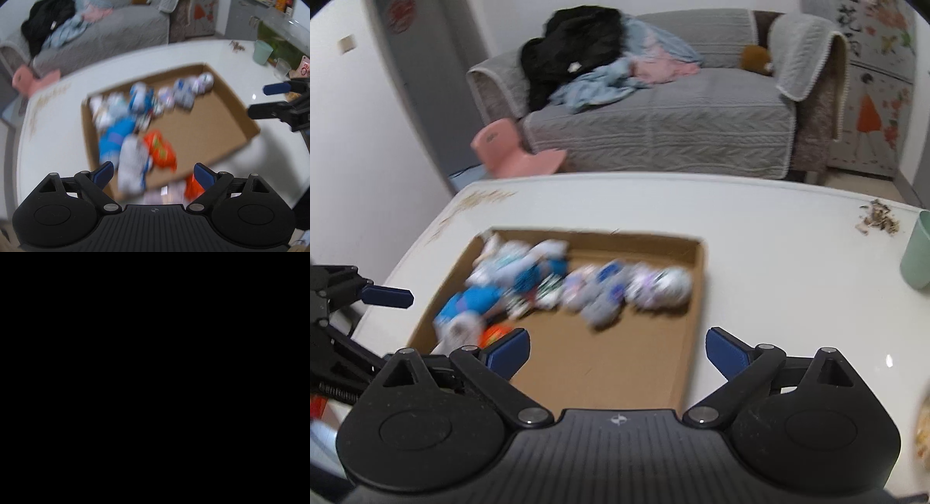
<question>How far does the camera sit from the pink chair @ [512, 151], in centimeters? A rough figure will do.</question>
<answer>104</answer>
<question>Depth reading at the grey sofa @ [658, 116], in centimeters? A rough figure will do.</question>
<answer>89</answer>
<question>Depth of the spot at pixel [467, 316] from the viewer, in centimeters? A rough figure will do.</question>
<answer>27</answer>
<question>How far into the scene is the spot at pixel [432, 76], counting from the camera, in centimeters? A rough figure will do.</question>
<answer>112</answer>
